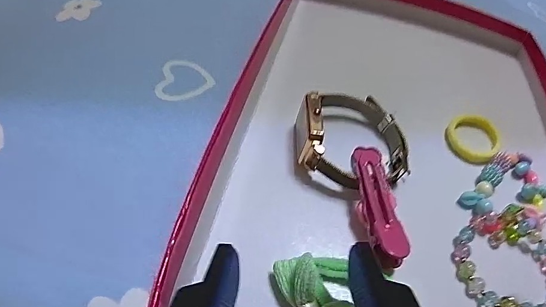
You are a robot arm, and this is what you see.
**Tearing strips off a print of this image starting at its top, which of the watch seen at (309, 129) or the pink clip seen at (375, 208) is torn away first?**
the watch

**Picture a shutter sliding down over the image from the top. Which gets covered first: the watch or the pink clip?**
the watch

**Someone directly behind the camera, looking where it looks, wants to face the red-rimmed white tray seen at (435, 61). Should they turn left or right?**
right

